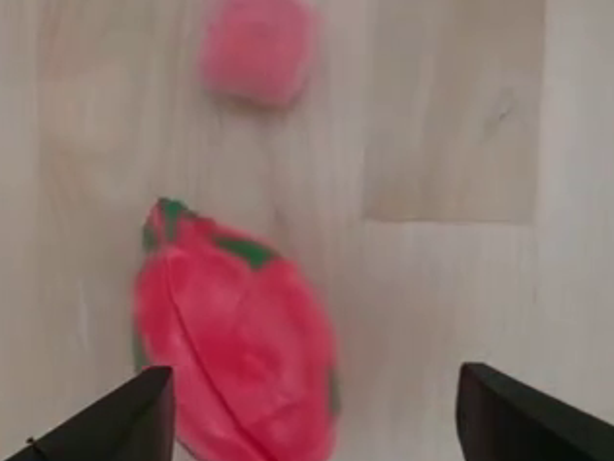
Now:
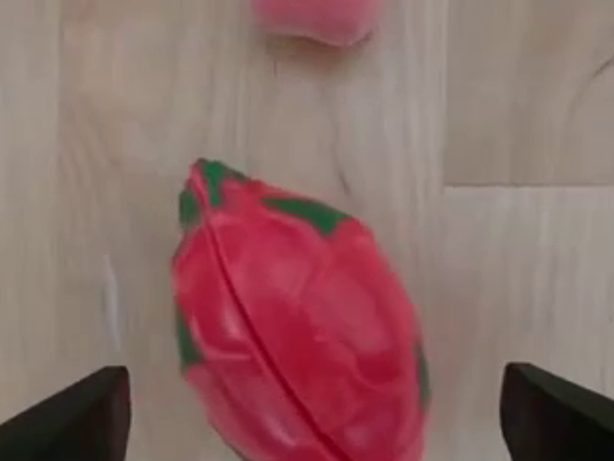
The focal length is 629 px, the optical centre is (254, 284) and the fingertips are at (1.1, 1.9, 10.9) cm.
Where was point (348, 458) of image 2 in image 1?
[266, 449]
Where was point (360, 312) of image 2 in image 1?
[281, 333]
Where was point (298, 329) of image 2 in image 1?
[230, 346]
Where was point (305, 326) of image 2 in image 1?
[236, 343]
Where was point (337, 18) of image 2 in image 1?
[270, 84]
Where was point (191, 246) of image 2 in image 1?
[148, 273]
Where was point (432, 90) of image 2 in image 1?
[353, 139]
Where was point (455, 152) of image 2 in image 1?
[372, 192]
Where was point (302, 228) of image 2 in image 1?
[238, 264]
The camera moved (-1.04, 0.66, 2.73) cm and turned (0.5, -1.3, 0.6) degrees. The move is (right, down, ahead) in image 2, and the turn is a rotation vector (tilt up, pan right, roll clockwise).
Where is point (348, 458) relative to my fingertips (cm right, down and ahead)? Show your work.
Match in image 1: (266, 449)
Lens distortion: small
With the camera's turn undone = (266, 449) rotated by (-0.5, 1.3, -0.6) degrees = (282, 455)
Shift in x = 282 − 348 = -66 px
Pixels from centre = 282 − 254 = 28 px
Depth = (focal length × move right − pixels from centre × move ahead) / shift = (629 × (-1.04) − 28 × 2.73) / (-66) = (-654.16 − 76.44) / (-66) = -730.6 / (-66) = 11.1 cm
Right of the camera = (x − centre x) × depth / focal length = (348 − 254) × 11.1 / 629 = 1.7 cm
Down from the camera = (y − centre y) × depth / focal length = (458 − 284) × 11.1 / 629 = 3.1 cm
Offset = (right, down, depth) − fingertips = (1.7, 3.1, 11.1) − (1.1, 1.9, 10.9) = (0.6, 1.2, 0.2) cm
Between the fingers? maybe
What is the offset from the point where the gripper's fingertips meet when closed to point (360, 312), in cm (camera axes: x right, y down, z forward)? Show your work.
Match in image 1: (281, 333)
Lens distortion: small
With the camera's turn undone = (281, 333) rotated by (-0.5, 1.3, -0.6) degrees = (296, 338)
Shift in x = 296 − 360 = -64 px
Pixels from centre = 296 − 254 = 42 px
Depth = (focal length × move right − pixels from centre × move ahead) / shift = (629 × (-1.04) − 42 × 2.73) / (-64) = (-654.16 − 114.66) / (-64) = -768.82 / (-64) = 12.0 cm
Right of the camera = (x − centre x) × depth / focal length = (360 − 254) × 12.0 / 629 = 2.0 cm
Down from the camera = (y − centre y) × depth / focal length = (312 − 284) × 12.0 / 629 = 0.5 cm
Offset = (right, down, depth) − fingertips = (2.0, 0.5, 12.0) − (1.1, 1.9, 10.9) = (0.9, -1.4, 1.1) cm
Between the fingers? maybe
